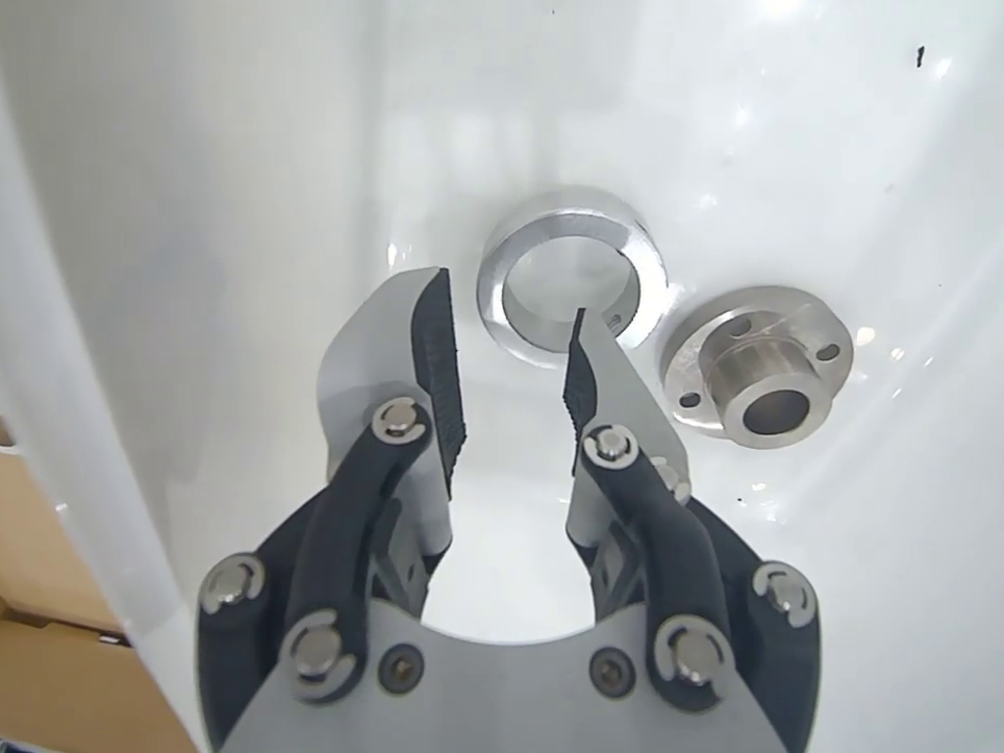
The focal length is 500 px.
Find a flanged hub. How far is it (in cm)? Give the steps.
Location: (756, 380)
Edges: (720, 437), (787, 287)
Apparent size = √((787 − 720)² + (437 − 287)²) = 164 px
Physical size ≈ 4.8 cm
Depth = focal length × physical size / apparent size = 500 × 4.8 / 164 = 14.6 cm
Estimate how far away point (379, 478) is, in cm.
7.8
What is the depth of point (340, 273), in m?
0.15
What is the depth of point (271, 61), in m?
0.12
